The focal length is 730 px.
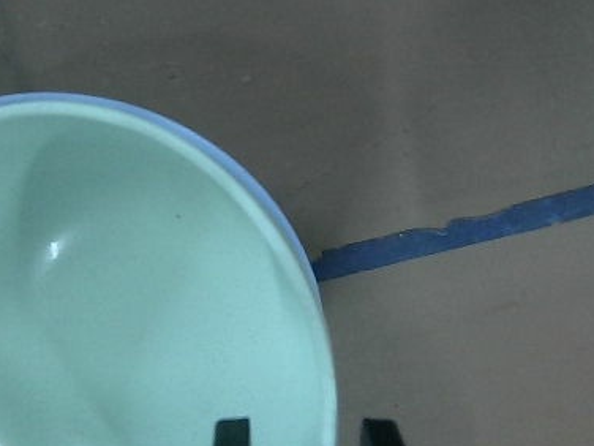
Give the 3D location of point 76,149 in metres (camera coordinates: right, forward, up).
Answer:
(-0.059, 0.192, 0.020)

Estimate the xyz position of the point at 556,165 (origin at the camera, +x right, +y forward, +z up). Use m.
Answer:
(0.085, 0.243, 0.019)

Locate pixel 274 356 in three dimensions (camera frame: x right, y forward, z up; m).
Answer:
(-0.007, 0.215, -0.039)

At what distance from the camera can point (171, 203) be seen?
0.696 feet

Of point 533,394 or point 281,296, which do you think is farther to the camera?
point 533,394

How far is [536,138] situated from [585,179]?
2.2 centimetres

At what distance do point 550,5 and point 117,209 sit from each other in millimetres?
148

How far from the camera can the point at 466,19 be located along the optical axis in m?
0.229

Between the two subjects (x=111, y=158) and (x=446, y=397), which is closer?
(x=111, y=158)

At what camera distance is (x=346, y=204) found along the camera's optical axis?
0.785 feet

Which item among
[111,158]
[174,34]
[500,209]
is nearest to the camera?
[111,158]

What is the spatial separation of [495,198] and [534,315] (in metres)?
0.044

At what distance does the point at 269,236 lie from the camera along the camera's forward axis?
0.591 ft

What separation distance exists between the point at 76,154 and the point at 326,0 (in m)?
0.090

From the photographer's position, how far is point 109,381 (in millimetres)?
227

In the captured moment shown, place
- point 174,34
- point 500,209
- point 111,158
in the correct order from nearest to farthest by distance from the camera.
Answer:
point 111,158 < point 174,34 < point 500,209

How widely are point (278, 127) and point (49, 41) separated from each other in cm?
7.6

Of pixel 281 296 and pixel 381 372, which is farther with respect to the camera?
pixel 381 372

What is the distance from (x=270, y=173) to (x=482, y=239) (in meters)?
0.074

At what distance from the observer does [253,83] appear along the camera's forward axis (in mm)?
228

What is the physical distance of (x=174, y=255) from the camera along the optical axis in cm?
21.9

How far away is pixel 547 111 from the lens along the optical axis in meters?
0.238

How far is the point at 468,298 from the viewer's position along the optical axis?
251 mm
